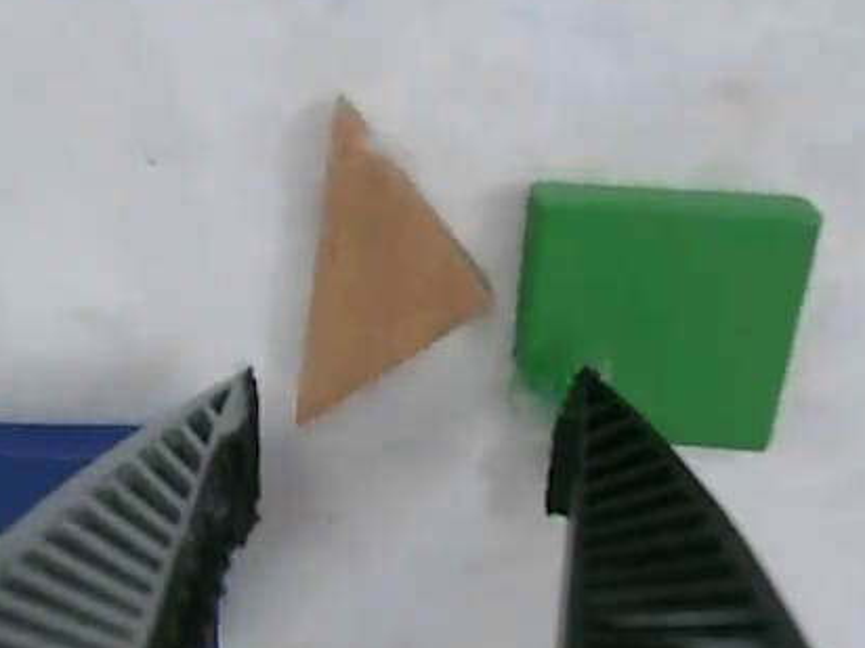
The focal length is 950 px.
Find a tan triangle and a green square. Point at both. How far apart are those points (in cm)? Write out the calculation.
Tan triangle: pixel (395, 279), depth ≈ 13.1 cm
Green square: pixel (672, 290), depth ≈ 12.5 cm
Difference in the image plane ≈ 3.6 cm
Depth difference = 13.1 - 12.5 = 0.6 cm
Straight-line distance = √(difference in the image plane² + depth difference²) = √(3.6² + 0.6²) = 3.6 cm
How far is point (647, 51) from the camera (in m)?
0.121
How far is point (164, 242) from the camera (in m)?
0.136
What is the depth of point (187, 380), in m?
0.144
